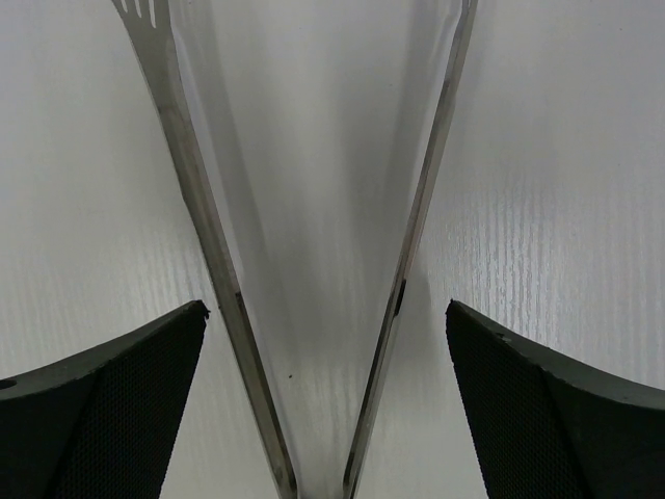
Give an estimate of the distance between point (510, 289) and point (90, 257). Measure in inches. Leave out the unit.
6.8
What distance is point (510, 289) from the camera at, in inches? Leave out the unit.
6.3
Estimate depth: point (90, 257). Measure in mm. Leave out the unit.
169
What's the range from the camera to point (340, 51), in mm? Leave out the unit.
152
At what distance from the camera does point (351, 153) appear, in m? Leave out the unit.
0.157
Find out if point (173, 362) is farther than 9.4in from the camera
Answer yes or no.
No
